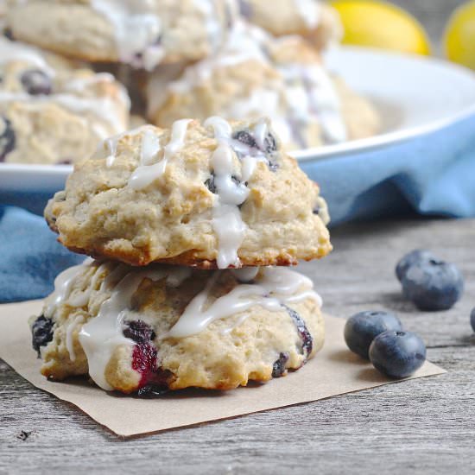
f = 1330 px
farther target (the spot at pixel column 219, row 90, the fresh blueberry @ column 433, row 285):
The spot at pixel column 219, row 90
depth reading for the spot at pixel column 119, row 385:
28.1 centimetres
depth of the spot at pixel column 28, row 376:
29.4 centimetres
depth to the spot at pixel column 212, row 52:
42.6 centimetres
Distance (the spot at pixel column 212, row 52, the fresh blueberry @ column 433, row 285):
12.4 centimetres
